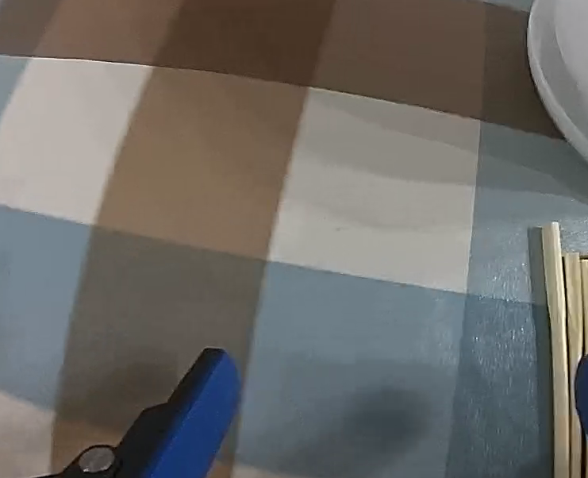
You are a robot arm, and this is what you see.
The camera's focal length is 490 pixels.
what is distance between the spot at x=237, y=449 and the spot at x=531, y=47
Report lengths in centimetres. Digits only.
17.1

Estimate the distance between the camera and the spot at x=193, y=245. Report lengths in centimetres. Digits only.
15.4

Give the range difference of the spot at x=455, y=1 relative to the spot at x=421, y=289. Report lengths in centimetres. Digits only.
3.3

How far away does the spot at x=536, y=7 sit from the point where this was shot in centimetres? Digits only.
15.7

depth from camera for the spot at x=72, y=171
Report lengths in centimetres. Digits only.
16.4

